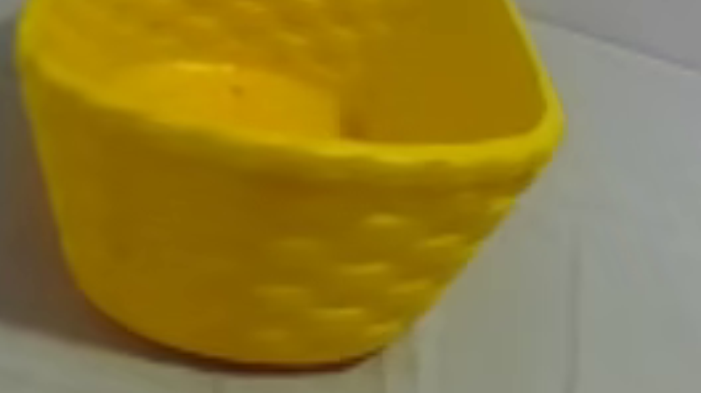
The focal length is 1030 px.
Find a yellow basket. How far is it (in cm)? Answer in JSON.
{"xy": [293, 107], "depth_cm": 51.9}
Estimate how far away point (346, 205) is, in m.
0.326
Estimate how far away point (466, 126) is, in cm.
42.1
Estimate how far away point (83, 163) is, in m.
0.329
